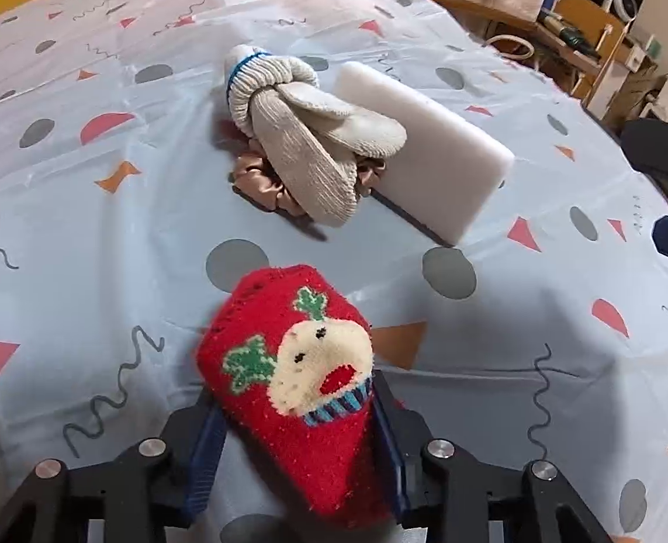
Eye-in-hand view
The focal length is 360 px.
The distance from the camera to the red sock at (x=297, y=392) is 9.3 cm.
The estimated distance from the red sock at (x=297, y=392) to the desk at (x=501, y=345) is 10.8 cm.
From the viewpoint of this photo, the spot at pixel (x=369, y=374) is 9.9 cm away.
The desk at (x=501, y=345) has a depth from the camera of 15.4 cm.
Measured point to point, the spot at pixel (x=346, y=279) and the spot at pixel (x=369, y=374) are 6.5 cm apart.
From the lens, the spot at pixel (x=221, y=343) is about 10.1 cm away.
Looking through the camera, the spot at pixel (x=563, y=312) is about 17.3 cm away.
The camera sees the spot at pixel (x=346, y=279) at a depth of 15.8 cm.
